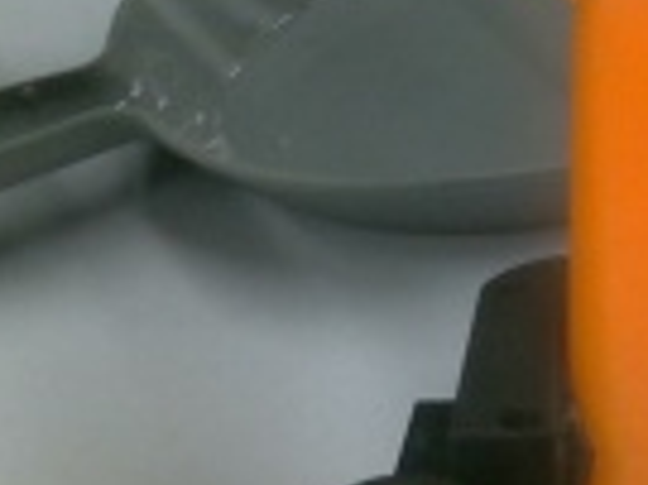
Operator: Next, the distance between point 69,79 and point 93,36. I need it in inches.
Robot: 4 in.
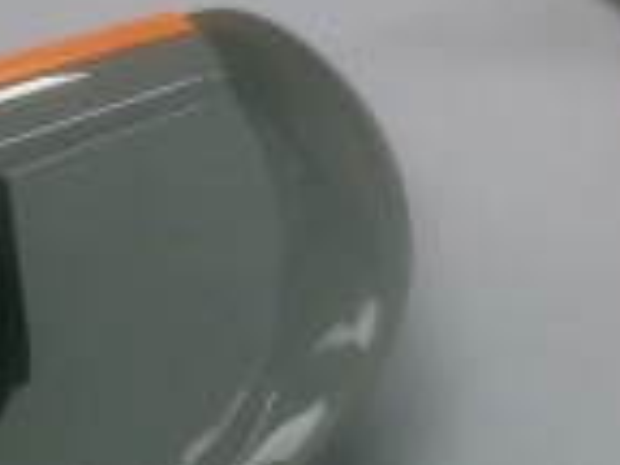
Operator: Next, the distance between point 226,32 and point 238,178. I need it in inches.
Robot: 2 in.
